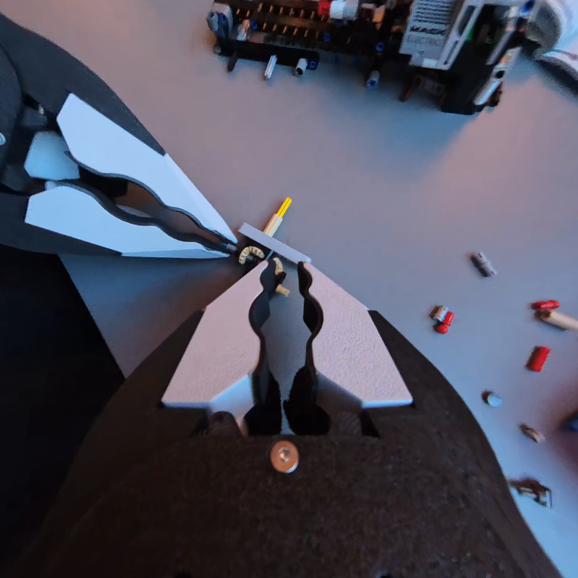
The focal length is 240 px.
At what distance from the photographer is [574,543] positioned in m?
0.13

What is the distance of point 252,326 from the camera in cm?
8.8

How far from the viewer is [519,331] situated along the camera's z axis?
14.9cm

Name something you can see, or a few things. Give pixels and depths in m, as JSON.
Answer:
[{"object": "assembly", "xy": [249, 253], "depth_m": 0.168}]

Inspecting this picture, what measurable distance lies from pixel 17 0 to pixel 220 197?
0.996 feet

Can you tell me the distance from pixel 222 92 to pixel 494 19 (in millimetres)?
180

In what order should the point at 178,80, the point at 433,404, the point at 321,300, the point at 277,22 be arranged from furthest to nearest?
the point at 178,80
the point at 277,22
the point at 321,300
the point at 433,404

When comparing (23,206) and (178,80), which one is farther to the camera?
(178,80)

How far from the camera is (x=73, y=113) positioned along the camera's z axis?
10.9cm

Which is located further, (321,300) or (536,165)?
(536,165)

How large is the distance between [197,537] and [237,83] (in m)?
0.26

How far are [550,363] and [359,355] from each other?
0.501 ft

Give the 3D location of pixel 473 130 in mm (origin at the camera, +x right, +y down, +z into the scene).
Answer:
(129, -111, 170)

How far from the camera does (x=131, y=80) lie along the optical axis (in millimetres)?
208

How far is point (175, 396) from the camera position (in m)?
0.07

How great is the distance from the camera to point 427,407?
0.204 feet

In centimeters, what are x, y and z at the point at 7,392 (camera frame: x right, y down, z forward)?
(-17.0, 6.3, 14.7)

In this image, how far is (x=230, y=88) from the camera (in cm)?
19.7
